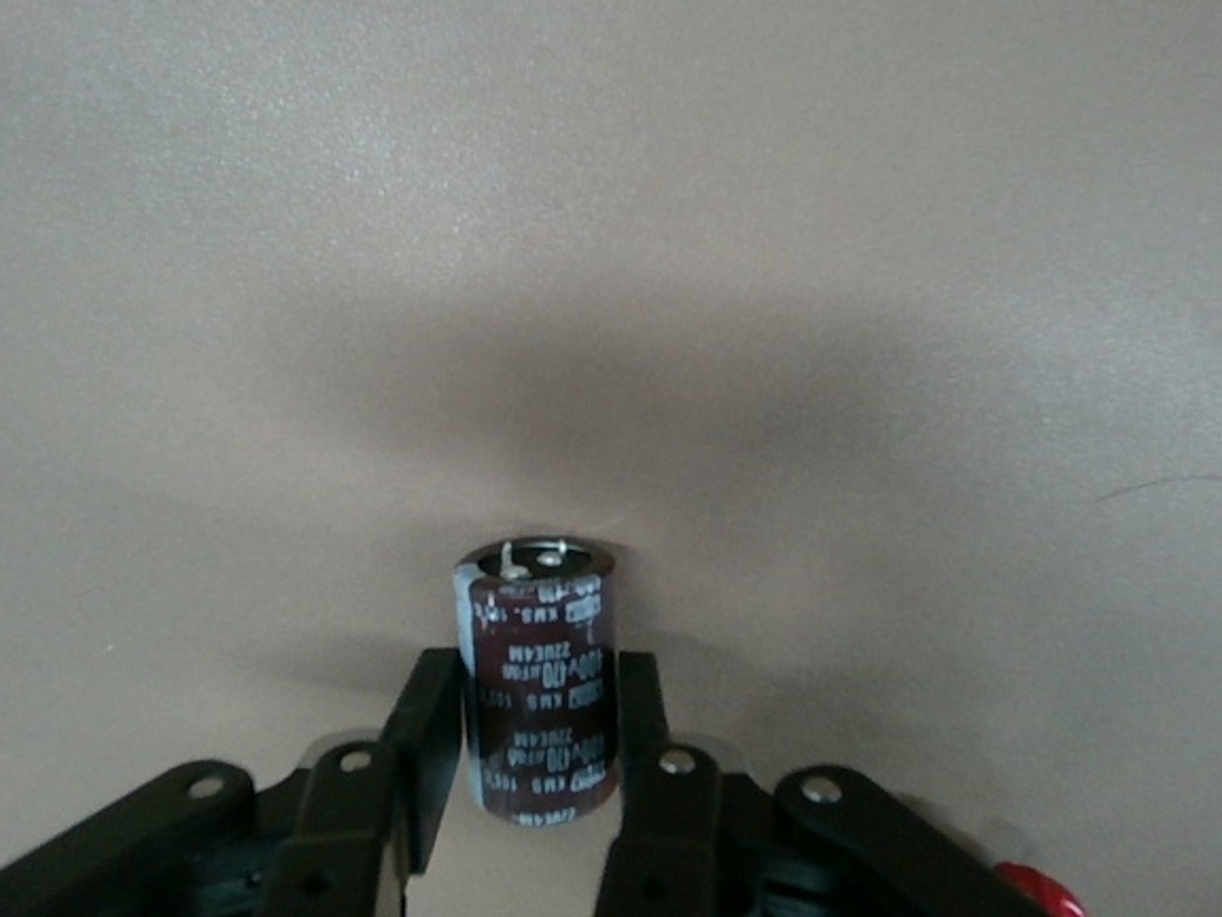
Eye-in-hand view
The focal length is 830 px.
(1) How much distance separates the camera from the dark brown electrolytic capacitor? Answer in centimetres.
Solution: ~14.3 cm.
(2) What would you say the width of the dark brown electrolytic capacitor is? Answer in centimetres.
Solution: ~2.7 cm.
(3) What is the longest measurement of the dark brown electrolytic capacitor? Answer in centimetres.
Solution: ~5.3 cm.
